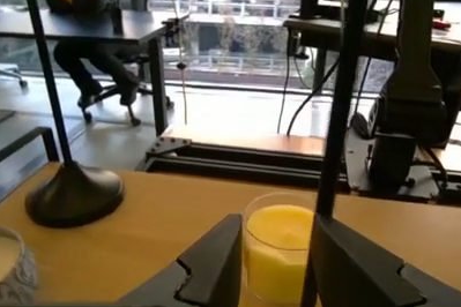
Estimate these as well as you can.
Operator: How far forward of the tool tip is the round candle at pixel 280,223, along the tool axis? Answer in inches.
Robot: 3.4
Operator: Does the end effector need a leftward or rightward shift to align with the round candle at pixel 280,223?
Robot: right
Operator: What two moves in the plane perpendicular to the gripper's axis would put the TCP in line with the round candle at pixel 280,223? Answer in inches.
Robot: right 0.4; down 1.8
